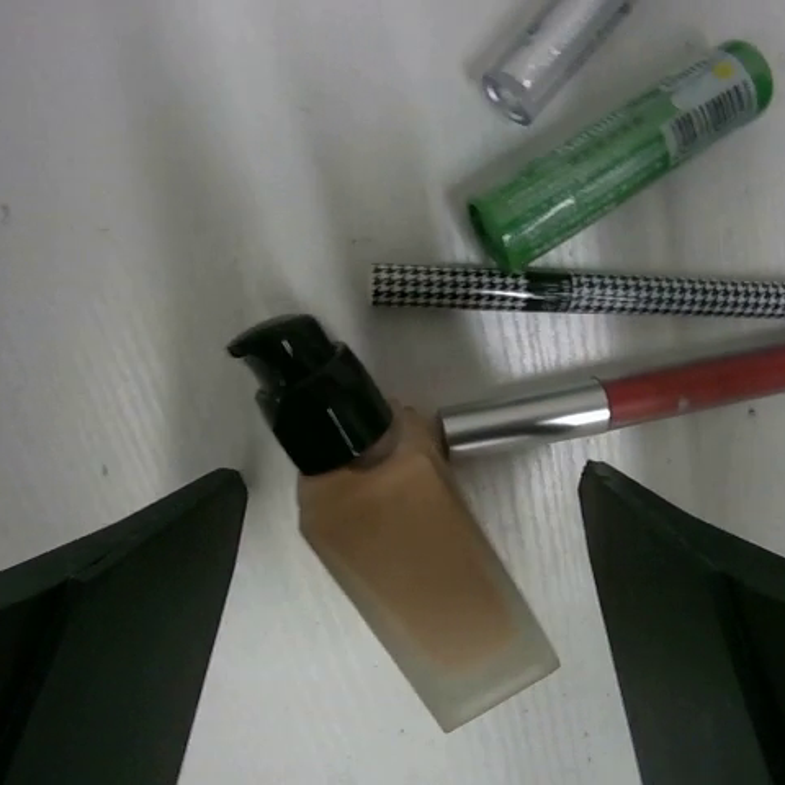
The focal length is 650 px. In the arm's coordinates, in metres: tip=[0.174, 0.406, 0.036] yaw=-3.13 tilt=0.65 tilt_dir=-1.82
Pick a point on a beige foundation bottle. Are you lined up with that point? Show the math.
Beige foundation bottle: at (421, 581)
Where the gripper would land if it went straight down: (410, 480)
Offset right in the image ≈ -0.001 m
Offset up in the image ≈ -0.015 m
Image right, in the arm's axes = (cos(yaw), sin(yaw)) = (cos(-3.13), sin(-3.13)) = (-1.000, -0.012)
Image up, in the arm's axes = (-sin(yaw), cos(yaw)) = (0.012, -1.000)
Move = offset right * image right + offset up * image up = -0.001 * (-1.000, -0.012) + (-0.015) * (0.012, -1.000) = (0.001, 0.015) m
New position = tip + move = (0.174, 0.406) + (0.001, 0.015) = (0.175, 0.421) m
Distance to move = sqrt(0.001^2 + 0.015^2) = 0.015 m
Lined up (within 0.02 m)? 0.015 < 0.02, so yes
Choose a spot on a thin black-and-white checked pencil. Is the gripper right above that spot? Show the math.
Thin black-and-white checked pencil: at (627, 291)
Where the gripper would land if it went straight down: (410, 480)
Offset right in the image ≈ 0.053 m
Offset up in the image ≈ 0.041 m
Image right, in the arm's axes = (cos(yaw), sin(yaw)) = (cos(-3.13), sin(-3.13)) = (-1.000, -0.012)
Image up, in the arm's axes = (-sin(yaw), cos(yaw)) = (0.012, -1.000)
Move = offset right * image right + offset up * image up = 0.053 * (-1.000, -0.012) + 0.041 * (0.012, -1.000) = (-0.053, -0.042) m
New position = tip + move = (0.174, 0.406) + (-0.053, -0.042) = (0.121, 0.364) m
Distance to move = sqrt((-0.053)^2 + (-0.042)^2) = 0.068 m
Lined up (within 0.02 m)? 0.068 >= 0.02, so no
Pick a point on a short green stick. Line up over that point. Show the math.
Short green stick: at (619, 154)
Where the gripper would land if it went straight down: (410, 480)
Offset right in the image ≈ 0.044 m
Offset up in the image ≈ 0.070 m
Image right, in the arm's axes = (cos(yaw), sin(yaw)) = (cos(-3.13), sin(-3.13)) = (-1.000, -0.012)
Image up, in the arm's axes = (-sin(yaw), cos(yaw)) = (0.012, -1.000)
Move = offset right * image right + offset up * image up = 0.044 * (-1.000, -0.012) + 0.070 * (0.012, -1.000) = (-0.043, -0.071) m
New position = tip + move = (0.174, 0.406) + (-0.043, -0.071) = (0.131, 0.335) m
Distance to move = sqrt((-0.043)^2 + (-0.071)^2) = 0.083 m
Already lined up (within 0.02 m)? 0.083 >= 0.02, so no
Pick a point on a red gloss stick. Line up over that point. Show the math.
Red gloss stick: at (758, 363)
Where the gripper would land if it went straight down: (410, 480)
Offset right in the image ≈ 0.088 m
Offset up in the image ≈ 0.023 m
Image right, in the arm's axes = (cos(yaw), sin(yaw)) = (cos(-3.13), sin(-3.13)) = (-1.000, -0.012)
Image up, in the arm's axes = (-sin(yaw), cos(yaw)) = (0.012, -1.000)
Move = offset right * image right + offset up * image up = 0.088 * (-1.000, -0.012) + 0.023 * (0.012, -1.000) = (-0.088, -0.024) m
New position = tip + move = (0.174, 0.406) + (-0.088, -0.024) = (0.086, 0.382) m
Distance to move = sqrt((-0.088)^2 + (-0.024)^2) = 0.091 m
Already lined up (within 0.02 m)? 0.091 >= 0.02, so no
